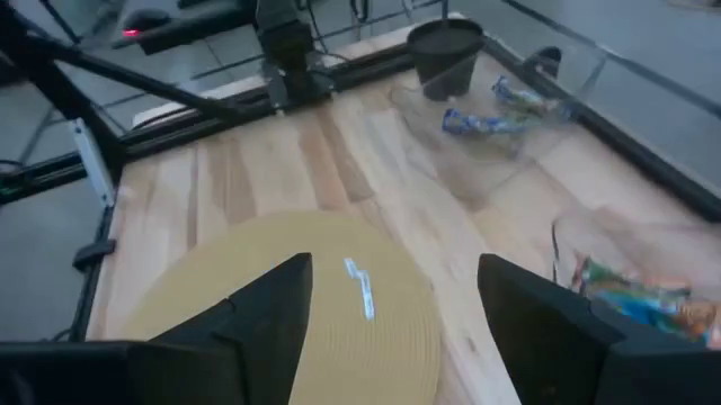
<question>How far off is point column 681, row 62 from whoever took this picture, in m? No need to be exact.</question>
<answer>1.92 metres.</answer>
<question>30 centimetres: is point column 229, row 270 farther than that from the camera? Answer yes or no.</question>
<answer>Yes.</answer>
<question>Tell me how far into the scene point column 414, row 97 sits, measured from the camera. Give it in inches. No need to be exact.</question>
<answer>26 inches.</answer>
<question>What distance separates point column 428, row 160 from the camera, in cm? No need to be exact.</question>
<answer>54 centimetres.</answer>
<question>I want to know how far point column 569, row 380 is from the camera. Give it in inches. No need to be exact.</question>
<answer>3 inches.</answer>
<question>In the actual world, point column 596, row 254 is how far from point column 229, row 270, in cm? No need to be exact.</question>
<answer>44 centimetres.</answer>
